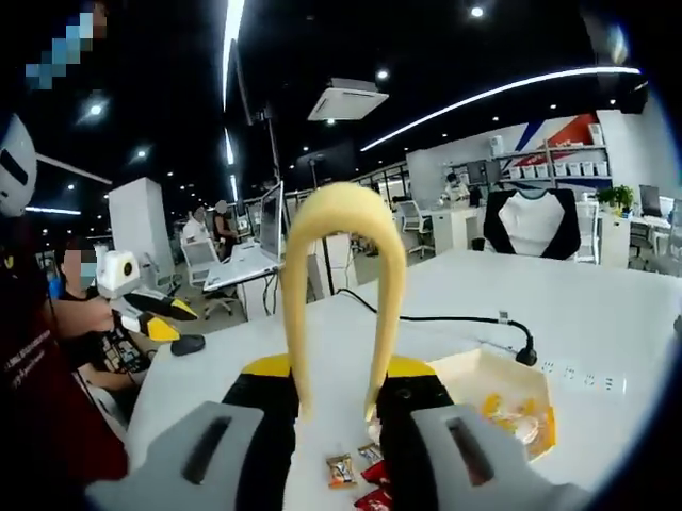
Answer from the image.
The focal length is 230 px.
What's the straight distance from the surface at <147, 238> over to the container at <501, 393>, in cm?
Best guess: 489.6cm.
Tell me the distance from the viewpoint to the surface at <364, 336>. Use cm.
It's 41.3cm away.
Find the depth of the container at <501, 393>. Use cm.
About 17.8cm from the camera.
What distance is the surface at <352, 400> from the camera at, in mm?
I'd say 255mm.
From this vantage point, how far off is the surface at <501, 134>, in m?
It's 3.367m away.
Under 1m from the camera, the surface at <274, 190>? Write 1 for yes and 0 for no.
1
